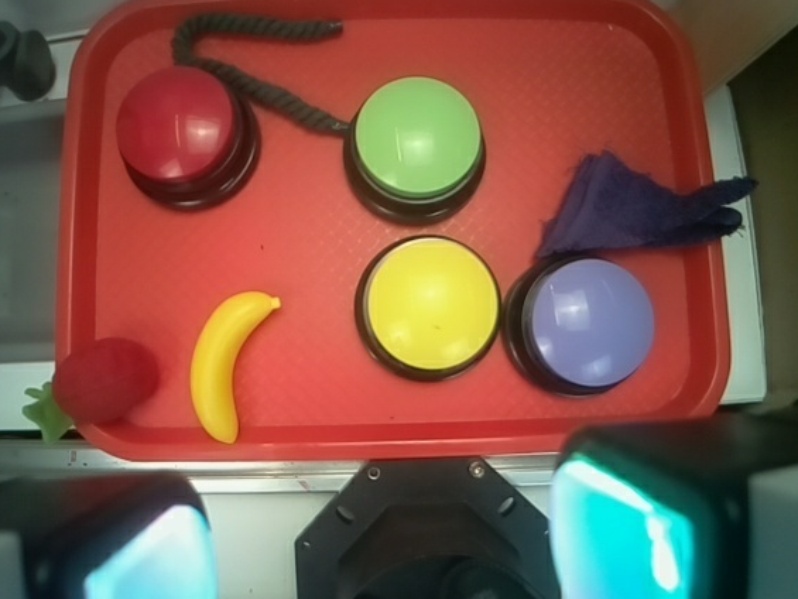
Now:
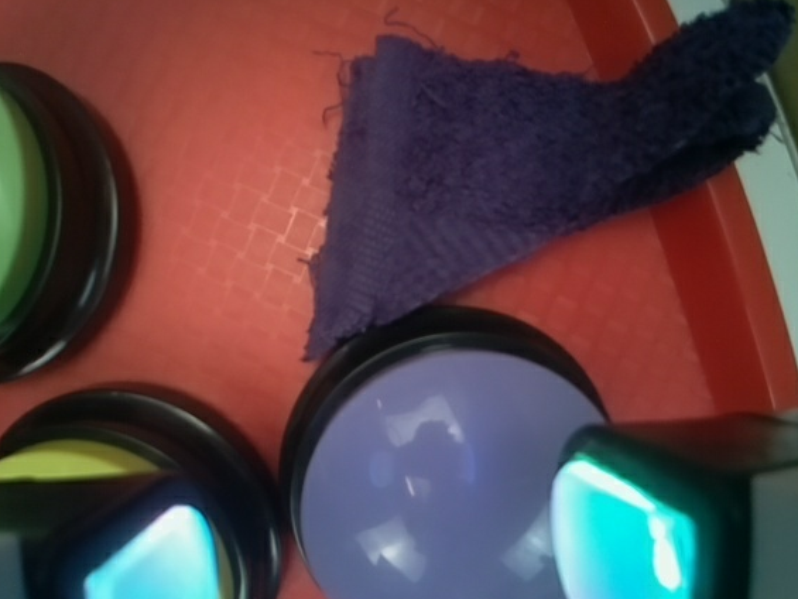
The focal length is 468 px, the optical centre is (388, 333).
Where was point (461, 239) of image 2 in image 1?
[612, 231]
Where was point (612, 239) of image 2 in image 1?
[664, 258]
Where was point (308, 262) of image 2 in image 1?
[543, 222]
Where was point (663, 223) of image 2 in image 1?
[687, 259]
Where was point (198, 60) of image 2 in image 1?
[523, 130]
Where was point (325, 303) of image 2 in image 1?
[553, 237]
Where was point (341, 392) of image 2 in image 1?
[559, 264]
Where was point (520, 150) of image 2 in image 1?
[641, 208]
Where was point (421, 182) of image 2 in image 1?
[603, 206]
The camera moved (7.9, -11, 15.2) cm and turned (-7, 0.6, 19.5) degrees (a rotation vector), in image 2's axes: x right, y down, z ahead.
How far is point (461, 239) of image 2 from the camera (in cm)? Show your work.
Same point in image 1: (612, 231)
Lens distortion: small
Corrected for the turn = (612, 231) rotated by (7, -0.6, -19.5) degrees = (557, 99)
Disparity in y = 99 - 239 = -140 px
Pixels from centre = 99 - 333 = -234 px
Depth = (focal length · move down - pixels from centre · move ahead) / disparity = (468 · (-11) - (-234) · 15.2) / (-140) = (-5148 - (-3556.8)) / (-140) = -1591.2 / (-140) = 11.4 cm
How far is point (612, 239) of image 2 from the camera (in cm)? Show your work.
Same point in image 1: (664, 258)
Lens distortion: too large to triangulate
Depth by eye ≈ 12.4 cm
